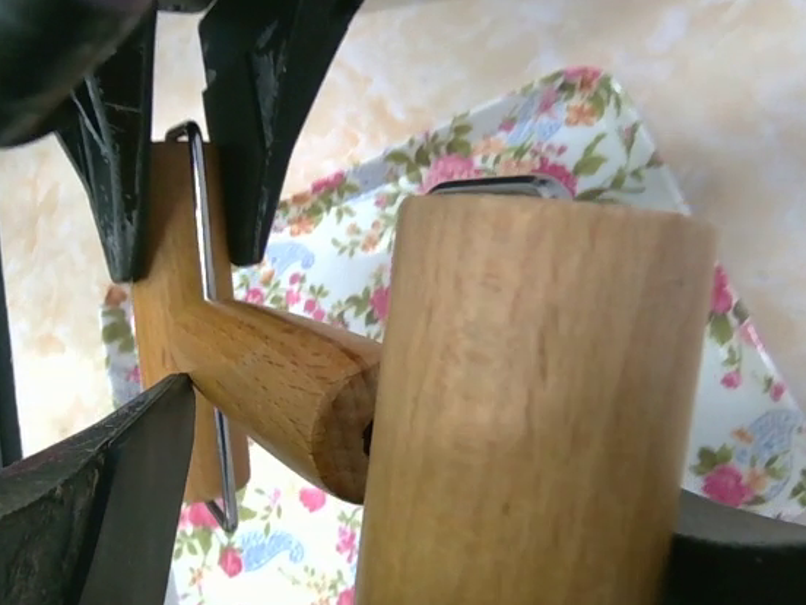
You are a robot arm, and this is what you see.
1. Suppose the picture is mirrored top-to-bottom. Is the wooden rolling pin @ (286, 370) then to the left or right of the wooden roller @ (552, 291)?
left
2. To have a horizontal scan of the image reach the wooden rolling pin @ (286, 370) only after the wooden roller @ (552, 291), should it begin at the left or right edge?
right
3. If a torch held at the camera lights two identical objects, which ends up lit more strongly, the wooden roller @ (552, 291) or the wooden rolling pin @ (286, 370)?
the wooden roller
4. Does the wooden roller @ (552, 291) miss out on being the less distant of it and the wooden rolling pin @ (286, 370) from the lens?
no
